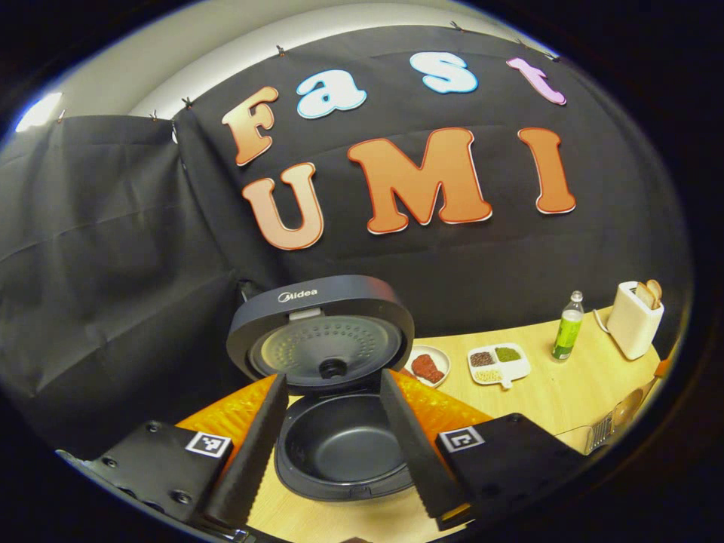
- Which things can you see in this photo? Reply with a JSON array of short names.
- ["open rice cooker", "gripper fingers", "wooden table", "plate of reddish food", "divided white dish", "bottle with green label", "white container with wooden utensils", "fork", "black curtain", "letter cutouts"]
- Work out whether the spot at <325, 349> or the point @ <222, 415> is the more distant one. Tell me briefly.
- I'd go with the spot at <325, 349>.
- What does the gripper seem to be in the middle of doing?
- It seems to be working at an open rice cooker, perhaps as part of preparing food.
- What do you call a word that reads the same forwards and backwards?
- It is called a palindrome.
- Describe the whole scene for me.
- Two gripper fingers with orange parts reach toward an open dark rice cooker on a light wooden table. Farther along the table are some food in dishes, a bottle with a green label and a white container with wooden utensils. Behind it all hangs a black cloth with large colorful letters on it.
